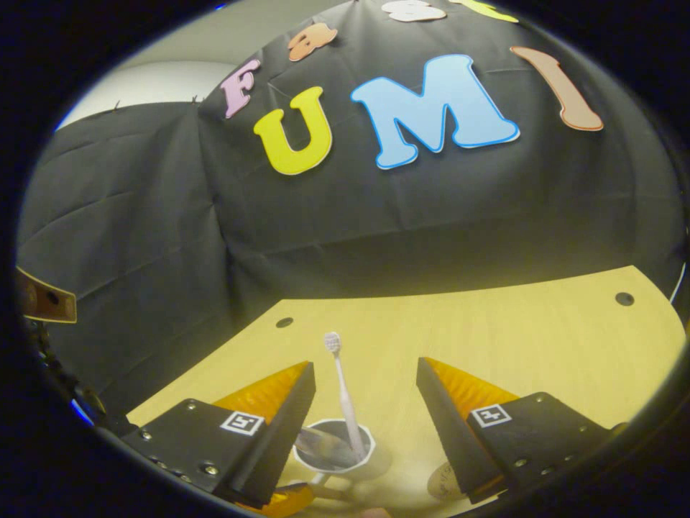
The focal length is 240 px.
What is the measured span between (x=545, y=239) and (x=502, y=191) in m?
0.16

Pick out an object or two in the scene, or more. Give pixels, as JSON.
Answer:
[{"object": "coaster", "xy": [442, 482]}, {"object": "cup", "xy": [334, 450]}]

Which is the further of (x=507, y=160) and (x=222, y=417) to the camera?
(x=507, y=160)

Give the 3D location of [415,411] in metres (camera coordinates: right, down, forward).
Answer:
(0.093, 0.237, 0.242)

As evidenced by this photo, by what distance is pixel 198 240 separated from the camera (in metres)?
0.97

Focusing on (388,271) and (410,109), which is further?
(388,271)

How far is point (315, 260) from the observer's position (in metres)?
0.80

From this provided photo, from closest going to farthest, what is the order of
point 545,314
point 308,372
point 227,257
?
point 308,372
point 545,314
point 227,257

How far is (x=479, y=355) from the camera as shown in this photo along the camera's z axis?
0.30 meters

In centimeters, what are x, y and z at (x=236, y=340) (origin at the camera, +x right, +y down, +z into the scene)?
(-30.5, 25.4, 56.1)

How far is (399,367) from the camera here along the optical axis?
1.108ft

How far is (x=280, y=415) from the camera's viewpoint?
7.8 cm

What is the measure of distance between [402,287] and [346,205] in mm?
314

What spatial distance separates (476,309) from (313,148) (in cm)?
66.8

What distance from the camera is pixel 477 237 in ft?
1.57

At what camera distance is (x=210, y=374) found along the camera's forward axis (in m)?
0.42

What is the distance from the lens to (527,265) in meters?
0.42

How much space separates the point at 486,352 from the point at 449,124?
1.761ft
